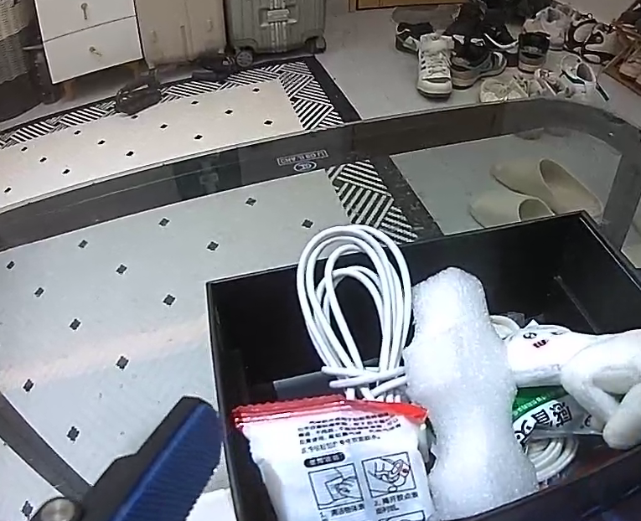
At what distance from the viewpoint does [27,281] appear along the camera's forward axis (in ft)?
1.150

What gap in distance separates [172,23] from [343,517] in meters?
1.710

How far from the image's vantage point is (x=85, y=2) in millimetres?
1402

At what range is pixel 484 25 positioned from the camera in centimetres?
166.8

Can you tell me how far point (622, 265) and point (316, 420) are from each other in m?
0.145

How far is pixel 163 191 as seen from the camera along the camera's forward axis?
419 mm

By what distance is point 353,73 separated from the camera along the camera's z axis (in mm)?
1589

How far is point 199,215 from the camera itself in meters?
0.401

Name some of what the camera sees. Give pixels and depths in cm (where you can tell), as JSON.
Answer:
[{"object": "bench", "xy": [122, 281]}, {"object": "cable", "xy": [348, 298]}, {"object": "plush toy", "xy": [601, 363], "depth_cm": 15.2}, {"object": "wipes packet", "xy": [339, 472], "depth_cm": 14.5}]

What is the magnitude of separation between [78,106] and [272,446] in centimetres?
174.5

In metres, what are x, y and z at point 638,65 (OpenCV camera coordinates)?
(1.097, -0.706, 1.474)

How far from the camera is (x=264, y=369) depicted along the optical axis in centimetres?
24.2

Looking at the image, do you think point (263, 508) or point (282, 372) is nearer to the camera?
point (263, 508)

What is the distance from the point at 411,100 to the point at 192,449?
4.720 ft

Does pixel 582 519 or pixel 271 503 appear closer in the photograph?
pixel 271 503

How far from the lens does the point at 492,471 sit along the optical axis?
0.154 metres

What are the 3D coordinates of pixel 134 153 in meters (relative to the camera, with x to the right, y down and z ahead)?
(-0.509, -0.276, 1.302)

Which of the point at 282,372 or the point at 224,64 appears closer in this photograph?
the point at 282,372
